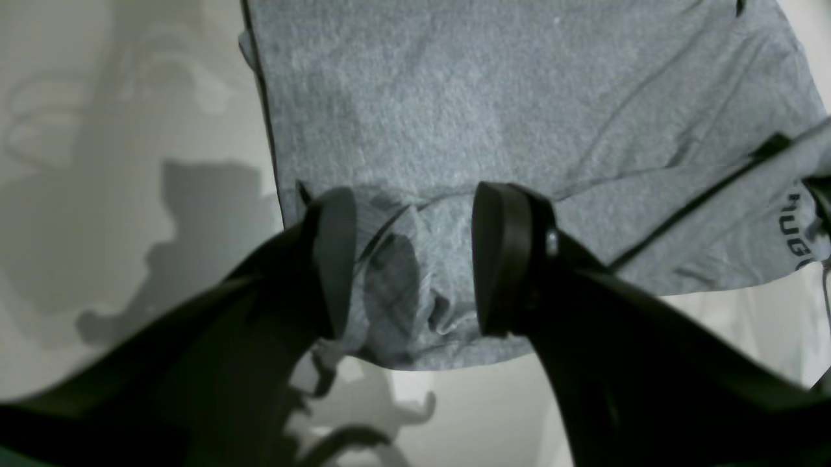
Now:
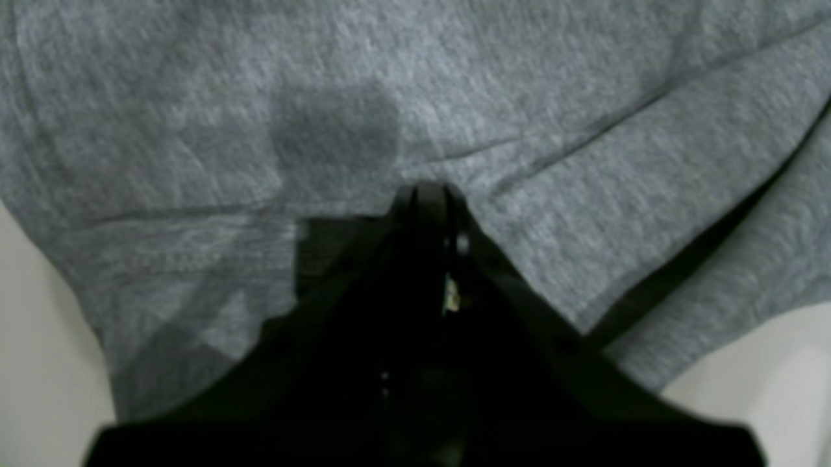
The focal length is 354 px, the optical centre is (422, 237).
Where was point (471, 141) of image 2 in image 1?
[491, 181]
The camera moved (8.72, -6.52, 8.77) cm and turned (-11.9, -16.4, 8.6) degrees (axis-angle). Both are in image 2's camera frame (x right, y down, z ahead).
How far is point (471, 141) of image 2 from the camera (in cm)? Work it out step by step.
Match in image 1: (491, 181)
Lens distortion: small
With the camera's turn undone = (491, 181) rotated by (11.9, 16.4, -8.6) degrees = (597, 71)
Shift in x = 597 − 471 = 126 px
Pixels from centre = 597 − 422 = 175 px
Depth = (focal length × move right − pixels from centre × move ahead) / shift = (354 × 8.72 − 175 × 8.77) / 126 = (3086.88 − 1534.75) / 126 = 1552.13 / 126 = 12.3 cm
